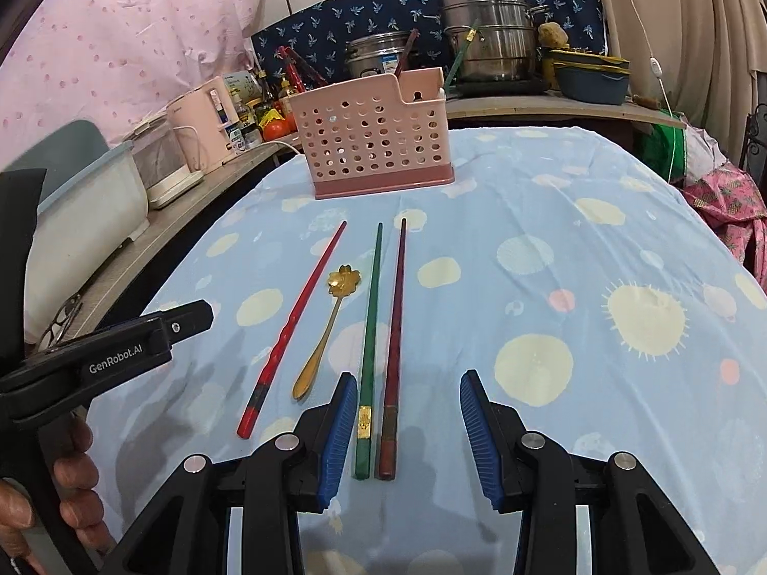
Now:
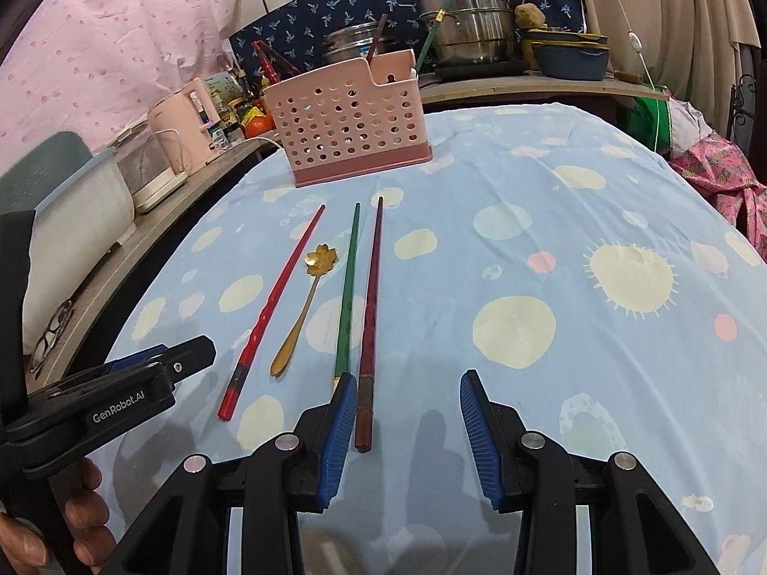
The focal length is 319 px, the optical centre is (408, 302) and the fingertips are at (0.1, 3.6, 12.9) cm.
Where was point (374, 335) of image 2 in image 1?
[398, 364]
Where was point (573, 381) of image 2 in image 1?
[587, 420]
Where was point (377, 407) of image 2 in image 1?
[400, 436]
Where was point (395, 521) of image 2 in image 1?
[413, 544]
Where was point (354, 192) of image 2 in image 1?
[376, 210]
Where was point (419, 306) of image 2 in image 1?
[443, 338]
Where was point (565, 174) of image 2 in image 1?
[585, 207]
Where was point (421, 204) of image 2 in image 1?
[444, 230]
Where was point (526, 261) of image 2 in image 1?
[547, 299]
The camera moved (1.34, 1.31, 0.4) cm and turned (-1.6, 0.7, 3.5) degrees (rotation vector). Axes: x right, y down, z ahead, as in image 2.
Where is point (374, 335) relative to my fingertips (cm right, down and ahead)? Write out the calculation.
Match in image 1: (398, 364)
Lens distortion: small
Corrected for the turn = (398, 364) rotated by (1.6, -0.7, -3.5) degrees = (398, 355)
Shift in x = 398 − 374 = 24 px
Pixels from centre = 398 − 408 = -10 px
Depth = (focal length × move right − pixels from centre × move ahead) ÷ shift = (319 × 1.34 − (-10) × 0.4) ÷ 24 = (427.46 − (-4)) ÷ 24 = 431.46 ÷ 24 = 18.0 cm
Right of the camera = (x − centre x) × depth ÷ focal length = (374 − 408) × 18.0 ÷ 319 = -1.9 cm
Down from the camera = (y − centre y) × depth ÷ focal length = (335 − 302) × 18.0 ÷ 319 = 1.9 cm
From the fingertips = (right, down, depth) − fingertips = (-1.9, 1.9, 18.0) − (0.1, 3.6, 12.9) = (-2.0, -1.7, 5.1) cm
If I closed now, would that point be between the fingertips? no
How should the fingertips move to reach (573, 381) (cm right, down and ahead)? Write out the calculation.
Match in image 1: (587, 420)
Lens distortion: too large to triangulate
Depth by eye ≈ 13.6 cm
Right of the camera ≈ 8.0 cm
Down from the camera ≈ 3.8 cm
From the fingertips = (right, down, depth) − fingertips = (8.0, 3.8, 13.6) − (0.1, 3.6, 12.9) = (7.9, 0.2, 0.7) cm
If I closed now, would that point be between the fingertips? no
